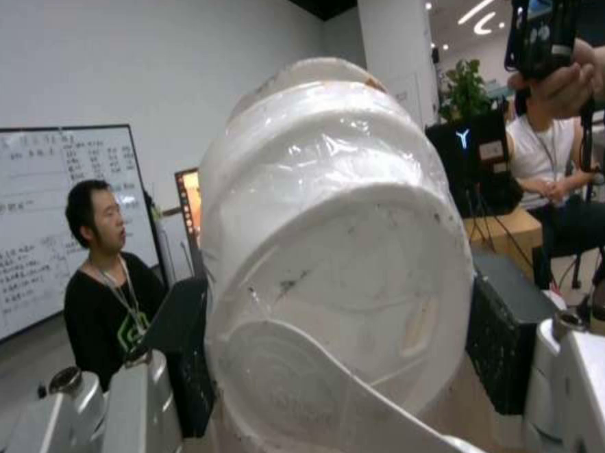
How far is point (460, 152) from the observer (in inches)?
57.92

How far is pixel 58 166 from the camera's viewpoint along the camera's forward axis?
2.102 metres

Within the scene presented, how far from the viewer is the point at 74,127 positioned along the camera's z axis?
2213 millimetres

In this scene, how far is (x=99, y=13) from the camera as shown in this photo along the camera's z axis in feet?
8.109

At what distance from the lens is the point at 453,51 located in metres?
5.113

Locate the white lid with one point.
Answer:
(335,285)

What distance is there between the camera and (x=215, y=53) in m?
3.482

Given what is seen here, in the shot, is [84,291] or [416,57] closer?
[84,291]

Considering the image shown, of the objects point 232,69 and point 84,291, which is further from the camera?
point 232,69

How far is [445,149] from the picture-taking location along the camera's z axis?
1503 millimetres

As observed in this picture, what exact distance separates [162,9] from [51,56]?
107.1cm

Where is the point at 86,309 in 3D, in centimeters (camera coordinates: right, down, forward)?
(-95.2, 27.6, 146.7)

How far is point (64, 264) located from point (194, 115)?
153.8 cm

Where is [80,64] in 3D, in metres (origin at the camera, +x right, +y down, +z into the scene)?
(-1.542, -0.845, 2.329)

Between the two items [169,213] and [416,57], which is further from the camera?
[416,57]

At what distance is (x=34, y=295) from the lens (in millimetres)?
1929

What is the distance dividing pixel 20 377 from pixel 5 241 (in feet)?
2.204

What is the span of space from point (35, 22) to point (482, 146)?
8.712 feet
